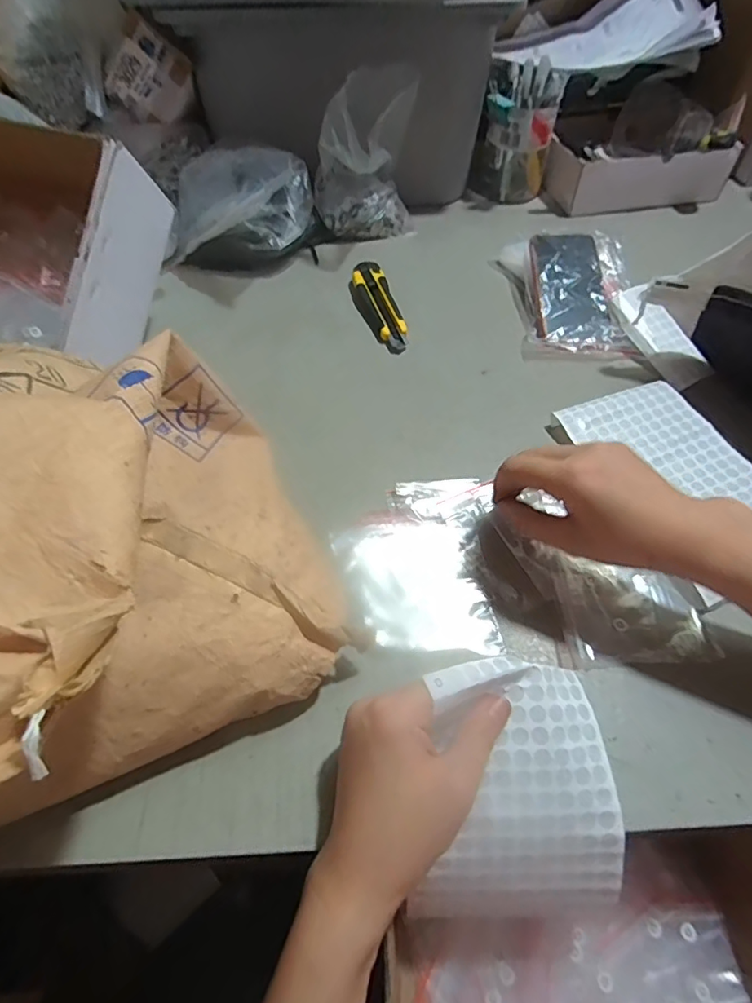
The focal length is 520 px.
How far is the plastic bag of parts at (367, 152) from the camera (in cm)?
64.5
